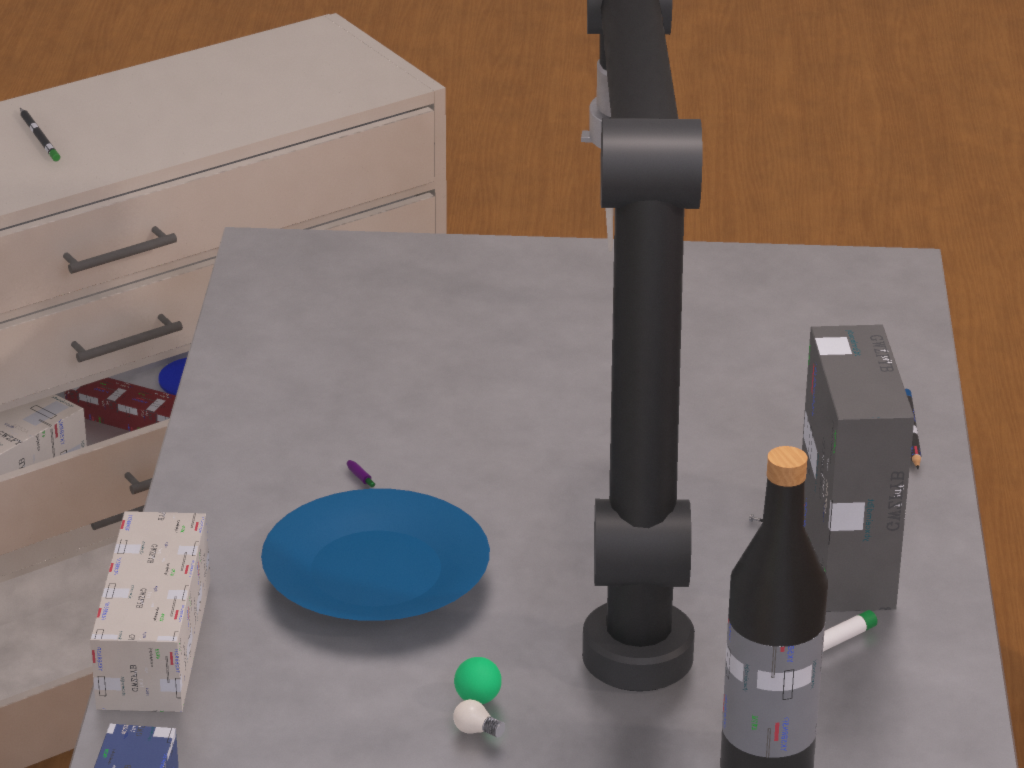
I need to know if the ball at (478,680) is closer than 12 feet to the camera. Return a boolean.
true
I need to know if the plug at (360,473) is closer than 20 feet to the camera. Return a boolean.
true
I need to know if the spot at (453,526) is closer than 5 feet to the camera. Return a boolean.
false
